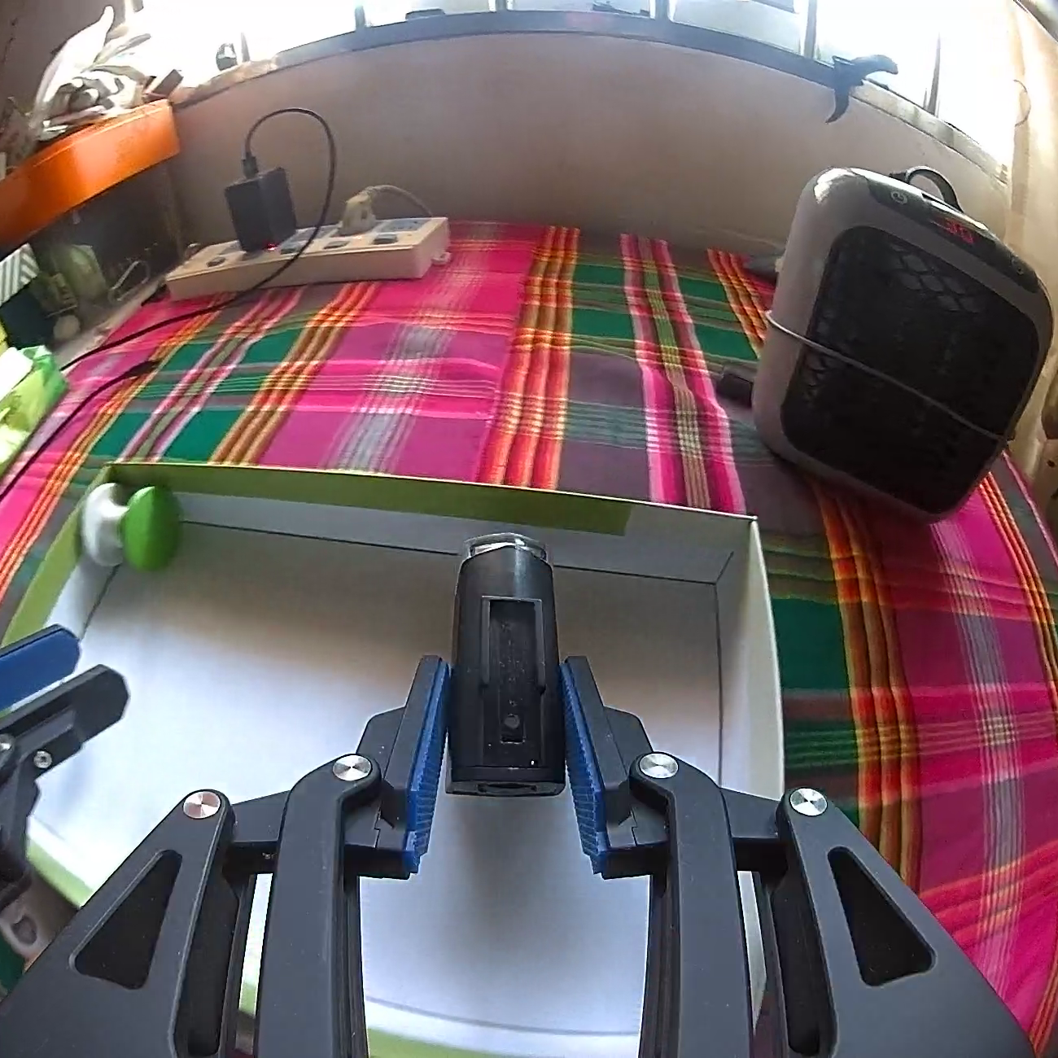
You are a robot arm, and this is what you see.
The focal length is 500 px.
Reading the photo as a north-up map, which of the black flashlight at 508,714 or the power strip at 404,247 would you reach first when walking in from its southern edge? the black flashlight
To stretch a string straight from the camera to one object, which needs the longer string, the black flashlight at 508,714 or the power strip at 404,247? the power strip
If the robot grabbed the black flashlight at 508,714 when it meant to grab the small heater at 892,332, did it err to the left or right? left
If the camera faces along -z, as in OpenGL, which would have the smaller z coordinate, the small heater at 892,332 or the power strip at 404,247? the power strip
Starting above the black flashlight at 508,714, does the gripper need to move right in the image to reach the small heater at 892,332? yes
